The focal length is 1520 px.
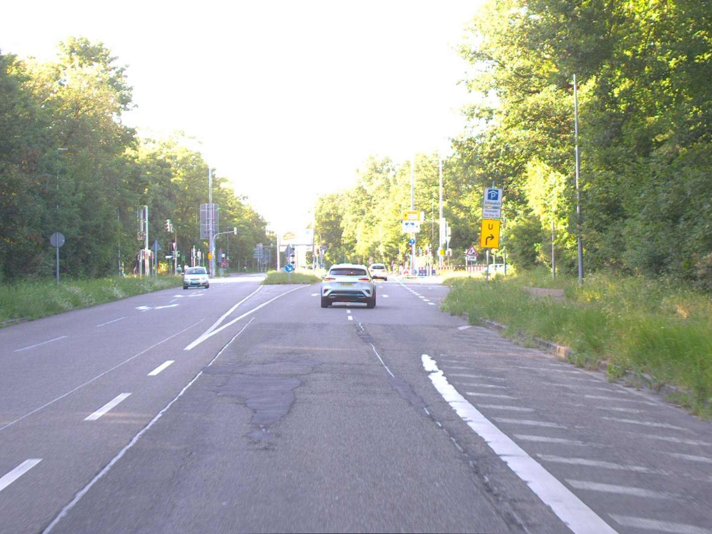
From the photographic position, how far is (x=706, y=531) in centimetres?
922

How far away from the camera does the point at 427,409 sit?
54.3 feet

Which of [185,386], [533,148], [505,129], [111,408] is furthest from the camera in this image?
[505,129]

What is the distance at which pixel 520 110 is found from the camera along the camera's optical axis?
6712 centimetres

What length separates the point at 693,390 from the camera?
18.1 m

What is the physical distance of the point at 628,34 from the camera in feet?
127

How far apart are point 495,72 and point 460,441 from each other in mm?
56637

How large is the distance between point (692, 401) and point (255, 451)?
22.3 ft

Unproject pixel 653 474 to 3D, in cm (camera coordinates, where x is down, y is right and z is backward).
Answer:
(159, 230, -1180)

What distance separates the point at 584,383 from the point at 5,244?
191ft

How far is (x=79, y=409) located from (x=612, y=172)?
45219 mm

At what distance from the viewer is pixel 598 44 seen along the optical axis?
119 ft

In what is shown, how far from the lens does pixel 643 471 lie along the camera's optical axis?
39.1 ft

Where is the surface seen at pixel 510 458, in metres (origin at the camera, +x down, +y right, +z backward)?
(1.56, 1.26, -12.49)

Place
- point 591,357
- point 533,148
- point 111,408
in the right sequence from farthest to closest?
1. point 533,148
2. point 591,357
3. point 111,408

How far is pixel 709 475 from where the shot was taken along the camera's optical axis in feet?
38.4

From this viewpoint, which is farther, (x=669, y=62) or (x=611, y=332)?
(x=669, y=62)

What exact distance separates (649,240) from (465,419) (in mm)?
33524

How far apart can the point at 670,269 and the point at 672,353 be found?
1019 inches

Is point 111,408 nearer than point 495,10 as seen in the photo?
Yes

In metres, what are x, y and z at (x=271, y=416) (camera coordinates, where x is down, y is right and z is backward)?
(1.52, -0.87, -15.63)

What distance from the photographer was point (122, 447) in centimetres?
1280

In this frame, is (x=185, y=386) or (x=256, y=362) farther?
(x=256, y=362)
